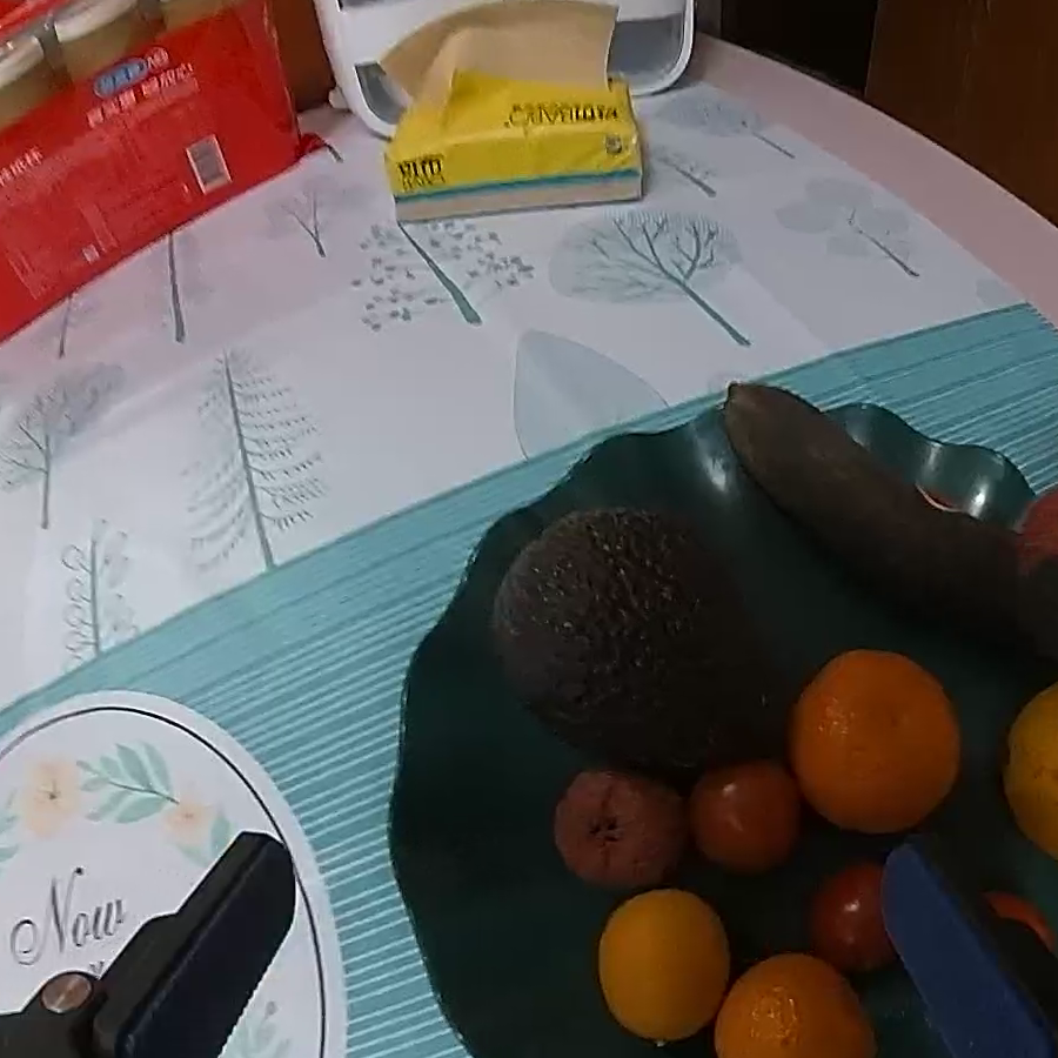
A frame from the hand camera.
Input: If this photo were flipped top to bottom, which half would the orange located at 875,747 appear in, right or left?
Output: Right
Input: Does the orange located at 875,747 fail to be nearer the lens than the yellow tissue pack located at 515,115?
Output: No
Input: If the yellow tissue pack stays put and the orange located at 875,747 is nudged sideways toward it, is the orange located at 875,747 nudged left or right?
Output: Left
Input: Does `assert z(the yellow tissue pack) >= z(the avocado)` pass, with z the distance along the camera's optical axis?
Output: Yes
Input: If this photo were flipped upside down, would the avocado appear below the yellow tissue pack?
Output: No
